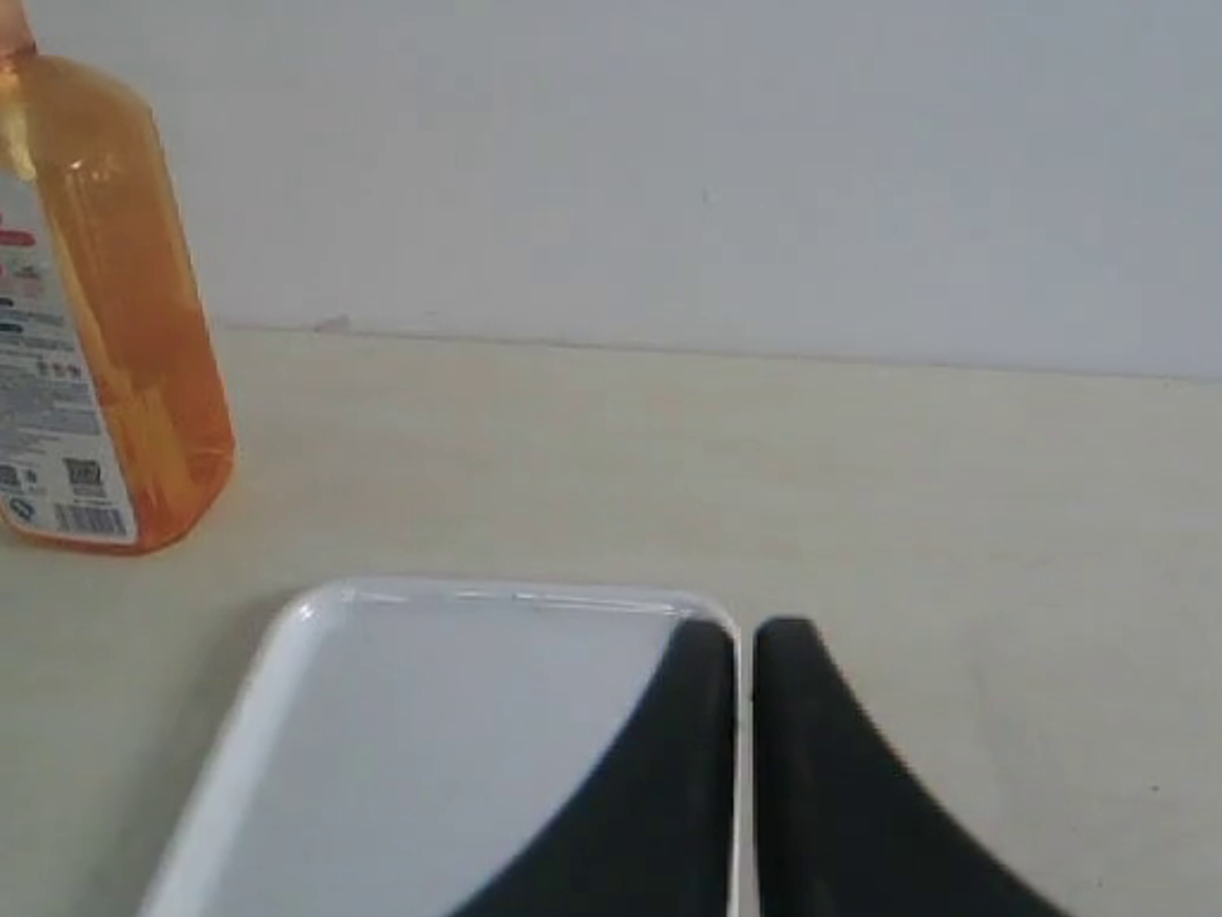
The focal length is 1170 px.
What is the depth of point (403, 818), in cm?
42.7
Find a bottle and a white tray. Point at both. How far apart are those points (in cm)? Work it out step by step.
Bottle: pixel (117, 446), depth ≈ 49.3 cm
White tray: pixel (391, 691), depth ≈ 47.3 cm
Gap in the image plane ≈ 15.4 cm
Depth gap = 49.3 - 47.3 = 2.0 cm
Straight-line distance = √(gap in the image plane² + depth gap²) = √(15.4² + 2.0²) = 15.5 cm
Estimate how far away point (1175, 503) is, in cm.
60.0
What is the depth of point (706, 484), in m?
0.59
